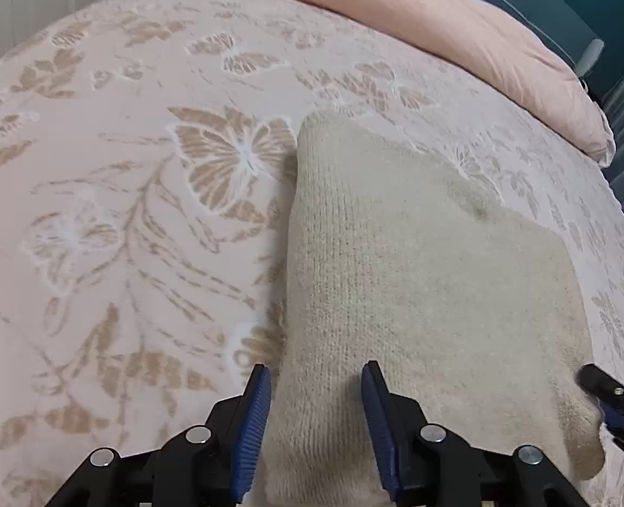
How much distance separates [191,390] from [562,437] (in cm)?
23.4

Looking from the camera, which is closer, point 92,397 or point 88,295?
point 92,397

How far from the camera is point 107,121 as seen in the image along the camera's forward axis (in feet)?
0.76

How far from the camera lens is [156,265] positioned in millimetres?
183

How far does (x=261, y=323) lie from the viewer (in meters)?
0.19

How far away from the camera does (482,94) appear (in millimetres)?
713

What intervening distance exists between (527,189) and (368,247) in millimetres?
459

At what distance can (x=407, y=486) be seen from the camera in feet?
0.19

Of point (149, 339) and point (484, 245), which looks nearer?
point (149, 339)

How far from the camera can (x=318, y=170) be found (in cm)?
20.6

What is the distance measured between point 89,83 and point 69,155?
4.59 inches

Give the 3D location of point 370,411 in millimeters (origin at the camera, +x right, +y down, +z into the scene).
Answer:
(19, 50, 97)

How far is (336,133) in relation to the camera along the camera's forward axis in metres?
0.25

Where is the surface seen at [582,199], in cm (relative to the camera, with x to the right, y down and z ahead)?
(70.0, -16.2, 64.8)

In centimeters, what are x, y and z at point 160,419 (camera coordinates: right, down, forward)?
(-7.6, 8.1, 13.8)

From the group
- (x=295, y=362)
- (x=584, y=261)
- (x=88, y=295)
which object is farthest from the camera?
(x=584, y=261)

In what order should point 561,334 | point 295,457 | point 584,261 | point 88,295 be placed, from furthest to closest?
point 584,261
point 561,334
point 88,295
point 295,457

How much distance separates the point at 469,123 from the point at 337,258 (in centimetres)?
50.5

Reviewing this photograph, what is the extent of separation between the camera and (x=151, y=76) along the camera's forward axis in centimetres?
28.3

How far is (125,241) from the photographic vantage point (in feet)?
0.60

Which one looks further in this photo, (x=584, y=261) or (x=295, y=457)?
(x=584, y=261)

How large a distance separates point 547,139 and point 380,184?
39.74 inches

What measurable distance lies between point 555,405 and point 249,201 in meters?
0.26
